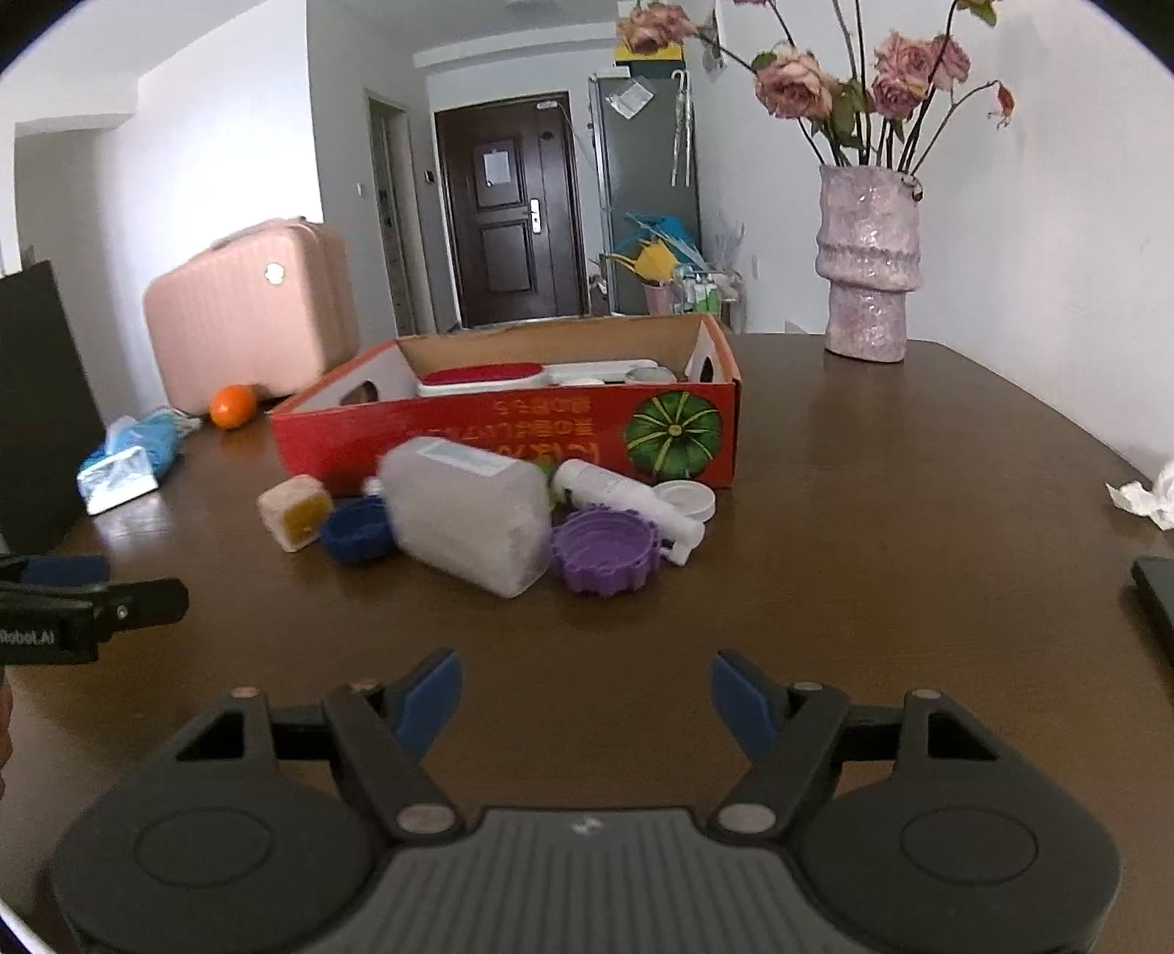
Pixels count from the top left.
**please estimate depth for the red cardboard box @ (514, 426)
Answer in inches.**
Estimated at 12.9 inches.

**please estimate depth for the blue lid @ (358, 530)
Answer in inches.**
Estimated at 12.1 inches.

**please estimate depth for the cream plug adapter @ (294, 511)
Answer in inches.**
Estimated at 12.2 inches.

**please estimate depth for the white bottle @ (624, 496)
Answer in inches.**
Estimated at 11.4 inches.

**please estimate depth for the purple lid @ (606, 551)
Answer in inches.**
Estimated at 10.2 inches.

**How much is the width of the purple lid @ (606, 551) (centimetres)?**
The purple lid @ (606, 551): about 5.2 centimetres.

